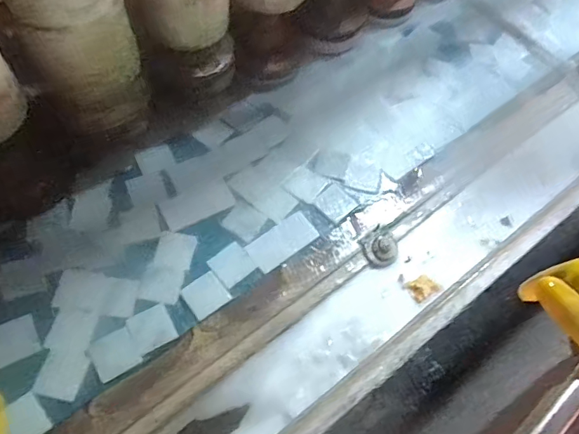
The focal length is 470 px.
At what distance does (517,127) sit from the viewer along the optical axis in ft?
2.371

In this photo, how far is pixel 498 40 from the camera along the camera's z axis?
778 mm

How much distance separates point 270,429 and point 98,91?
16.36 inches

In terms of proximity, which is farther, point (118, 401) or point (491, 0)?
point (491, 0)

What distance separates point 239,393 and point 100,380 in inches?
6.00

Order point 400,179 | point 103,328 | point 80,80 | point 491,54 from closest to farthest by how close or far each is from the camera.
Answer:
point 80,80, point 103,328, point 400,179, point 491,54

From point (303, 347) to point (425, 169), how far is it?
0.305 m

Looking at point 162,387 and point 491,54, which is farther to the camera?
point 491,54

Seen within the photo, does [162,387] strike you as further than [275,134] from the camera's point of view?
No

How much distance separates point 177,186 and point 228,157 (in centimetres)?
7.9

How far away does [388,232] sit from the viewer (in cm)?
62.1

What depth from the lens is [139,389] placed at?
518mm

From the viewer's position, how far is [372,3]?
0.714 meters

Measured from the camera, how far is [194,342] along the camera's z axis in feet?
1.778

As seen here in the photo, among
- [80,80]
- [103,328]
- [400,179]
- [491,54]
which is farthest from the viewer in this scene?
[491,54]

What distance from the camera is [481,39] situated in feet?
2.537

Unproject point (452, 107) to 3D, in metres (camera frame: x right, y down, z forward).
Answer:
(0.253, -0.170, 0.718)

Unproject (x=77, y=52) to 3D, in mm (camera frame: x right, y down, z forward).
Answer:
(-202, -157, 451)

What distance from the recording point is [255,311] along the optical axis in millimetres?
566

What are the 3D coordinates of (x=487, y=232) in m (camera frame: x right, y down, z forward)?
(0.274, 0.021, 0.640)

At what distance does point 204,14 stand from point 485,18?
1.754ft

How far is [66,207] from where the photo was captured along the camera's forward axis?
58.8cm

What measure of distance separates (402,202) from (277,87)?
25.0cm
